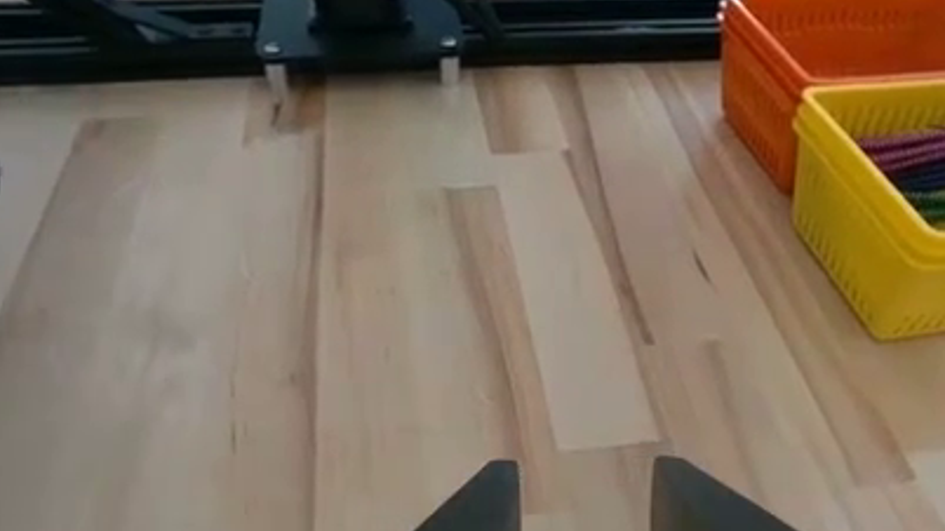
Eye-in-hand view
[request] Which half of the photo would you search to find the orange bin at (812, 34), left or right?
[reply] right
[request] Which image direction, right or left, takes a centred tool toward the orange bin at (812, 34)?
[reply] right
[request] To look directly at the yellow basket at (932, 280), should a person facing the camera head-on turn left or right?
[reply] left
